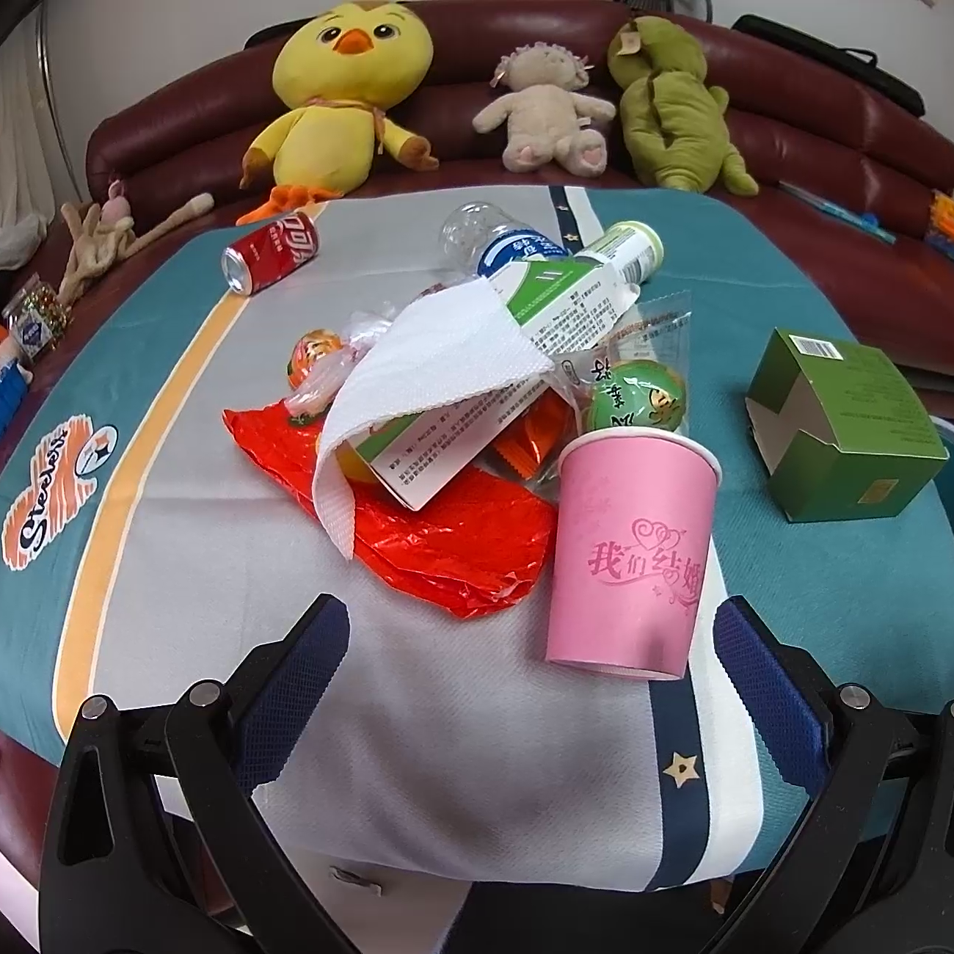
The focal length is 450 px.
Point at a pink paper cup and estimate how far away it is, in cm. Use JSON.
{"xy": [638, 492], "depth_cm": 15.6}
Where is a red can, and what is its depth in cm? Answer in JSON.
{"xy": [263, 256], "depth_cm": 33.8}
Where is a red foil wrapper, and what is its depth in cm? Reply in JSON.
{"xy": [475, 551], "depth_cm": 18.6}
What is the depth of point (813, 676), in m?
0.069
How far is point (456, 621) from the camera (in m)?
0.191
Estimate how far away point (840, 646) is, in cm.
17.8
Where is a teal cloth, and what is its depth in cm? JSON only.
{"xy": [874, 597], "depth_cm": 19.2}
